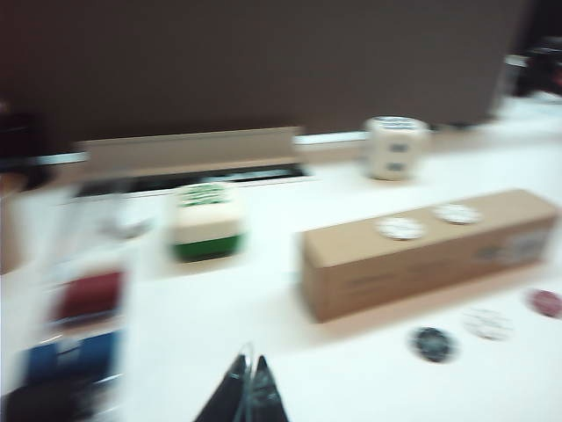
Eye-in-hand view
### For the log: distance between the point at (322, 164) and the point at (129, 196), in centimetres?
32.3 cm

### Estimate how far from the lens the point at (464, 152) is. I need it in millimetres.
738 mm

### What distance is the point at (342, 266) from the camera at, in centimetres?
36.1 cm

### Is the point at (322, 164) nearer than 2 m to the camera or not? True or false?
true

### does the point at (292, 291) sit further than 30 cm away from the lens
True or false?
true

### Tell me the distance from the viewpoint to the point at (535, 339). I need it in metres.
0.368 m

